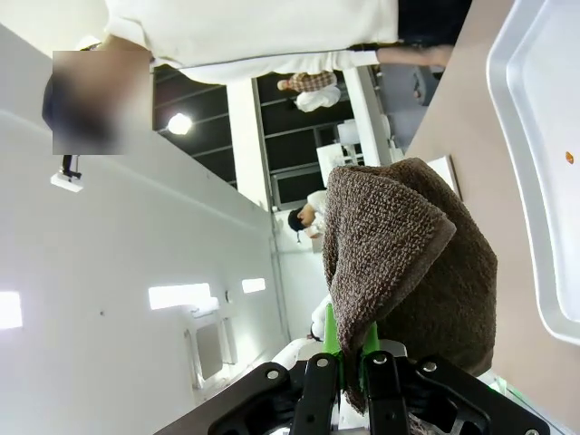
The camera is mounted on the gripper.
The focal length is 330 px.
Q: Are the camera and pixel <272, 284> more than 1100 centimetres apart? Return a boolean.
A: False
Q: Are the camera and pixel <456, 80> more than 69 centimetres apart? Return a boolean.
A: False
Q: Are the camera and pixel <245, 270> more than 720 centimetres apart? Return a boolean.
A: False
